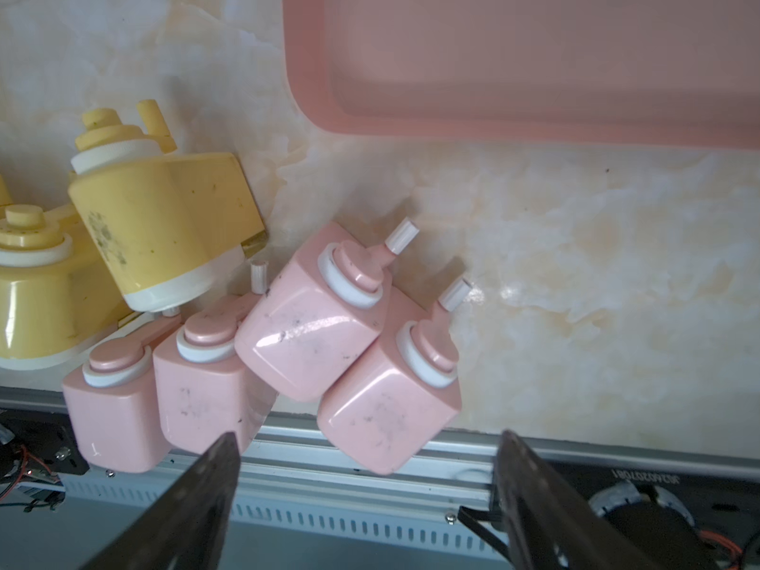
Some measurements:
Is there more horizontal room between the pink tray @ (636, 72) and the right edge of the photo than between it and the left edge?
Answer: No
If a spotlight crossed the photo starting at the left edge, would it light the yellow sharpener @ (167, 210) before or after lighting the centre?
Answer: Before
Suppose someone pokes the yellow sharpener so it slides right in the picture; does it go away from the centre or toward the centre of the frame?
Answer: Toward the centre
